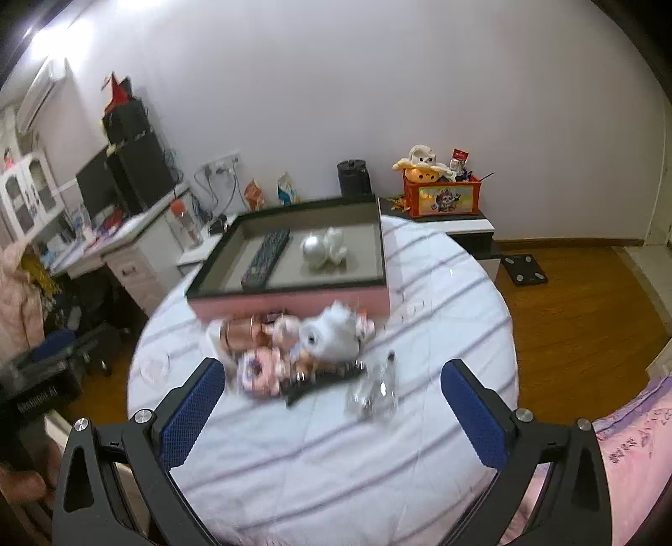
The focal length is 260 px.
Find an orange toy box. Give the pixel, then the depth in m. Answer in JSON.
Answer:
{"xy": [440, 195], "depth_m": 0.966}

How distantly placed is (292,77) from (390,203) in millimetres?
764

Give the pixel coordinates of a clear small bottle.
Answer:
(377,390)

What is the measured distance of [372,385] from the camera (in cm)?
24.6

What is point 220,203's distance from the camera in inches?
51.10

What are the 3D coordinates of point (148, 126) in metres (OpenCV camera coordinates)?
(-0.928, -0.821, 0.876)

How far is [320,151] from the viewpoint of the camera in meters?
1.104

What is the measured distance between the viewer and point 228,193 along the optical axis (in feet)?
4.122

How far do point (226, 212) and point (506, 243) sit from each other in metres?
1.683

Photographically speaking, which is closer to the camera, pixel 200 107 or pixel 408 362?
pixel 408 362

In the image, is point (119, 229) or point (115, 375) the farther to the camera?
point (115, 375)

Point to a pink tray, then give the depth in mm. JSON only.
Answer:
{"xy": [294, 301], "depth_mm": 312}

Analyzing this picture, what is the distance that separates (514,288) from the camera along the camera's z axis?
113.4 centimetres

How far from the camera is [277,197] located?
1281 millimetres

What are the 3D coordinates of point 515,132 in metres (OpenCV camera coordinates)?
(0.936, -0.788, 0.880)

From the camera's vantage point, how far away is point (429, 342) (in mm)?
268

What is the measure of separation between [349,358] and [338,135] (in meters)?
1.103

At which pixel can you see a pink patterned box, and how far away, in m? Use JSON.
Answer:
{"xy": [258, 368], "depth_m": 0.266}

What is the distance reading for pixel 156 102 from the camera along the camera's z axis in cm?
86.6

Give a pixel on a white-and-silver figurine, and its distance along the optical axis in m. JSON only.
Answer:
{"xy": [324, 250], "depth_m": 0.379}

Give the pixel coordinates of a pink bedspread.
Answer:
(630, 462)

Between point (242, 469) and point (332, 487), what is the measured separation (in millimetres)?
90

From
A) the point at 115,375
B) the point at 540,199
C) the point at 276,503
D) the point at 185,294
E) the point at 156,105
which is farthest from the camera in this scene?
the point at 115,375
